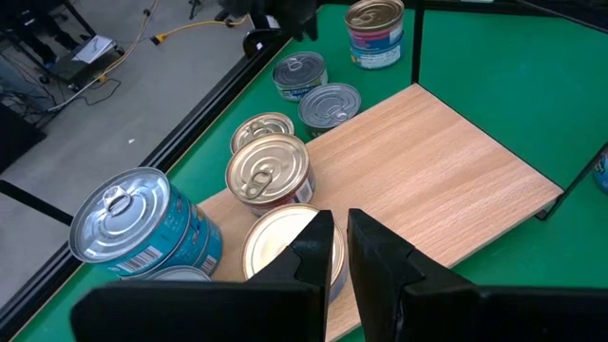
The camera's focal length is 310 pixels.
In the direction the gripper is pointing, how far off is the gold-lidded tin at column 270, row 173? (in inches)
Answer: 7.0 in
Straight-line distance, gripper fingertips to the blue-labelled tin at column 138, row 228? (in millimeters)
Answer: 180 mm
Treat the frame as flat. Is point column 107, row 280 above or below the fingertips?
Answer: below
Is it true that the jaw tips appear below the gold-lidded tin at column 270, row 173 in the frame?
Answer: yes
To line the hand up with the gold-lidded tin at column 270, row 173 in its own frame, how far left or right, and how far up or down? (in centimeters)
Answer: left by 4.5 cm; down by 4.4 cm
